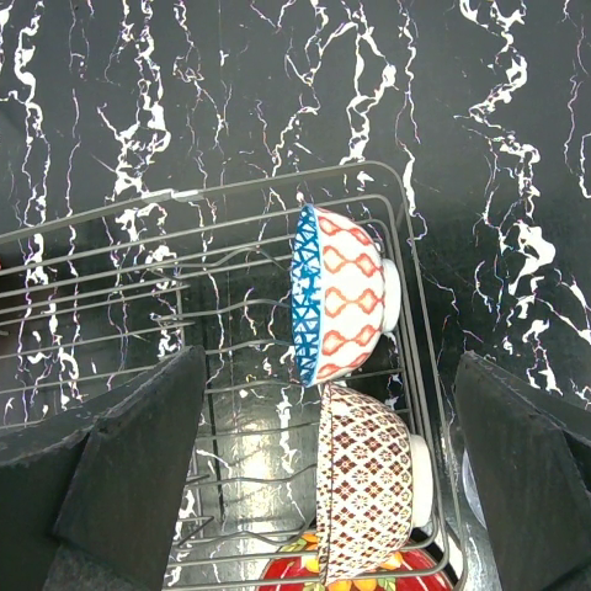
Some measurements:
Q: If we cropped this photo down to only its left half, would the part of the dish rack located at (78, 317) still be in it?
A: yes
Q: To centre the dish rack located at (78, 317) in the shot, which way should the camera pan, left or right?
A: left
